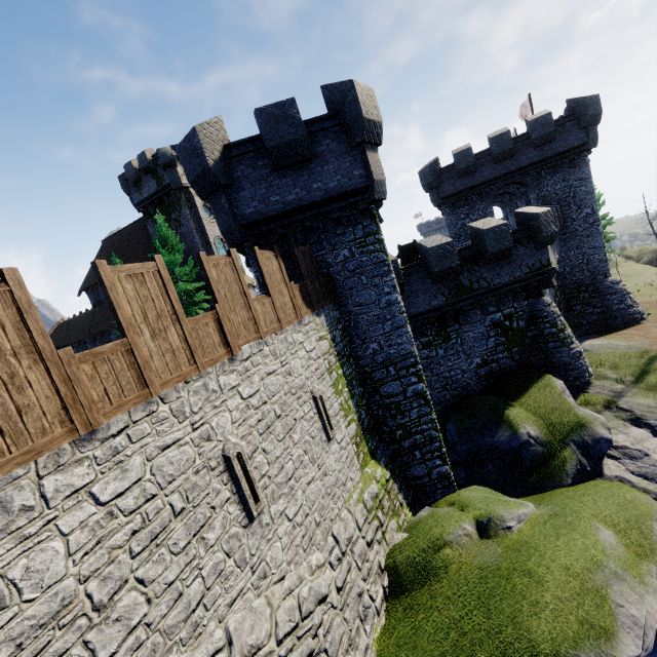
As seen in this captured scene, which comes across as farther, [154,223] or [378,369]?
[154,223]

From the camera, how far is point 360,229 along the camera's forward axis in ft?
39.4

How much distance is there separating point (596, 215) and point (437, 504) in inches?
933

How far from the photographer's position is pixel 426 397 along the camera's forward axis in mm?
13070

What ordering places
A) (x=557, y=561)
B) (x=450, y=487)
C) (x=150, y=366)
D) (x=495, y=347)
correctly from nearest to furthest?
(x=150, y=366)
(x=557, y=561)
(x=450, y=487)
(x=495, y=347)

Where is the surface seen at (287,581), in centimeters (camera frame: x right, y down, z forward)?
(-84, 521, 677)

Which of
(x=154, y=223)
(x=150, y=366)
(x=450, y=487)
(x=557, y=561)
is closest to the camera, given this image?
(x=150, y=366)

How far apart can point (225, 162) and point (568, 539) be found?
49.8ft

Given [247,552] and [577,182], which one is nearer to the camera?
[247,552]

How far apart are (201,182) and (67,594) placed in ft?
35.0

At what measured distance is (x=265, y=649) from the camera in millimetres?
5695

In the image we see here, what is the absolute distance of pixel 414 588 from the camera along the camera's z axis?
925 centimetres

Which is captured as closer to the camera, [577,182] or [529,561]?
[529,561]

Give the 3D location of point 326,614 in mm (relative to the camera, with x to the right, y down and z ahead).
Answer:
(-34, 6306, 7246)

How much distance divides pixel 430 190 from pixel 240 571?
27.8m

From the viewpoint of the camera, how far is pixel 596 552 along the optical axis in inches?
336

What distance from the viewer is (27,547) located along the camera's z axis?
3580 mm

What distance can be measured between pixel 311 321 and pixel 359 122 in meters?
6.67

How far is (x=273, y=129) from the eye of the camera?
10367 mm

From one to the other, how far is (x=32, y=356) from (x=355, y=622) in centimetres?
889

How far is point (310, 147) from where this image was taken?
1071cm

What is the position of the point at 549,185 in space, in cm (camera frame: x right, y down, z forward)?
(1613, -1044, 2395)

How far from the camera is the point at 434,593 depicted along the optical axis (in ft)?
29.1
